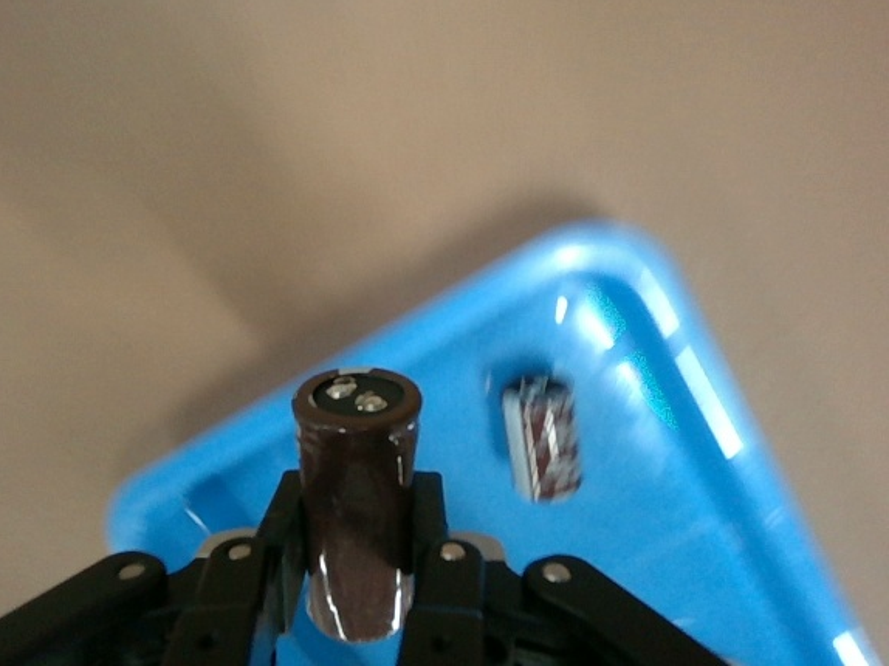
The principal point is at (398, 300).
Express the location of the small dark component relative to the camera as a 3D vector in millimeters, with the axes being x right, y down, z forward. (57, 55, 238)
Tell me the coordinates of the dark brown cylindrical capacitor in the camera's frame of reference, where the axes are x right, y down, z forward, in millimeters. (-9, 41, 132)
